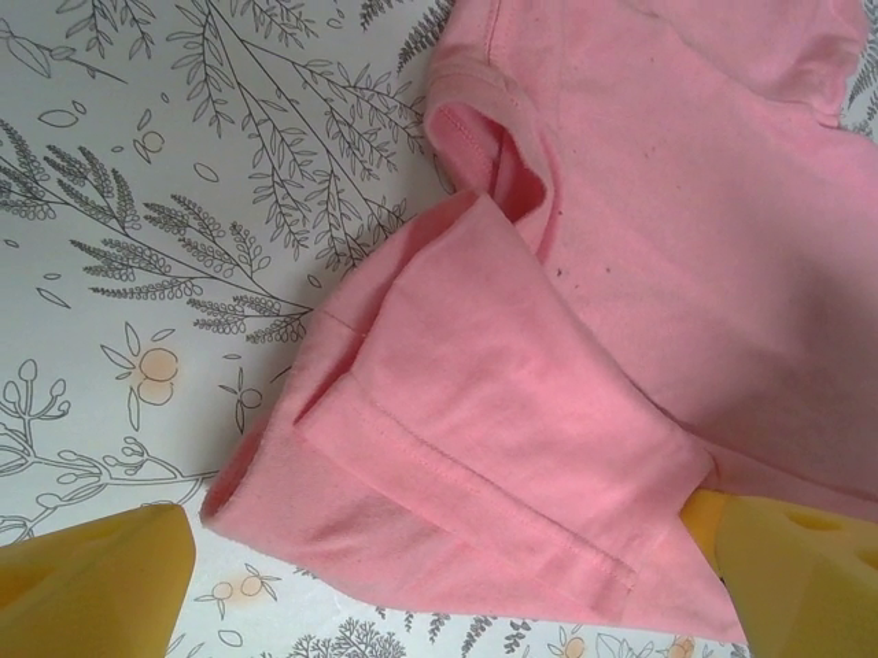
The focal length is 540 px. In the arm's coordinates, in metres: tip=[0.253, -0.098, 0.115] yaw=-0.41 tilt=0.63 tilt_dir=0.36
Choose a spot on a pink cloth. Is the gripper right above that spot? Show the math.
Pink cloth: pixel (633, 321)
Going straight down, the gripper lands at: (330, 436)
Gap right in the picture: about 0.147 m
Gap up in the picture: about 0.032 m
Picture right, in the arm's axes = (cos(yaw), sin(yaw)) = (cos(-0.41), sin(-0.41)) = (0.917, -0.399)
Picture up, in the arm's axes = (-sin(yaw), cos(yaw)) = (0.399, 0.917)
Move = gap right * picture right + gap up * picture up = 0.147 * (0.917, -0.399) + 0.032 * (0.399, 0.917) = (0.148, -0.029) m
Goal = tip + move = (0.253, -0.098) + (0.148, -0.029) = (0.401, -0.127) m
Distance to move = sqrt(0.148^2 + (-0.029)^2) = 0.151 m
Lined up (within 0.02 m)? 0.151 >= 0.02, so no
